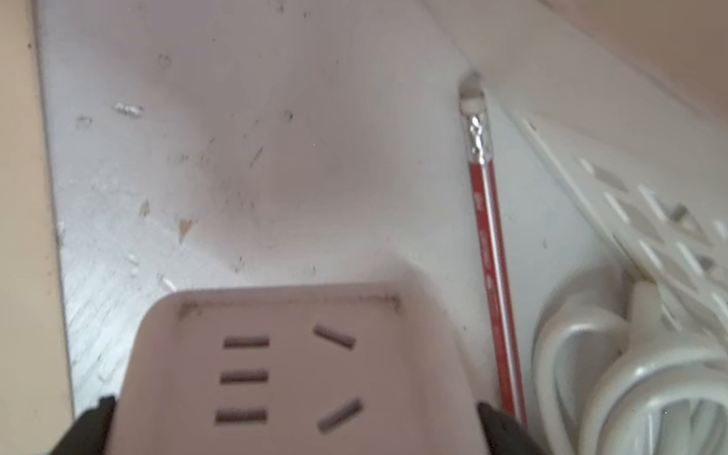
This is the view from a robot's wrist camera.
**Report the depth value at the spot at (31,252). Roughly is fine. Spell it out.**
One hundred forty-six millimetres

**What distance is there between the spot at (31,252) and the spot at (39,227)? Roughly is fine. Spell it out.**
Seven millimetres

**Compared with the spot at (225,310), is the spot at (148,167) farther from the camera? Reply YES or NO.**
YES

**Judging from the image, how far is the spot at (225,310) from the spot at (500,76)? Roughly is fine. Spell it out.**
Ninety-seven millimetres

**Between the spot at (145,339) and the spot at (39,227), how much farther out is the latter? Roughly is fine. Spell it out.**
Forty-eight millimetres

**How much farther from the viewer is the spot at (724,337) than the spot at (500,76)? Roughly is fine. Spell it out.**
Forty-one millimetres

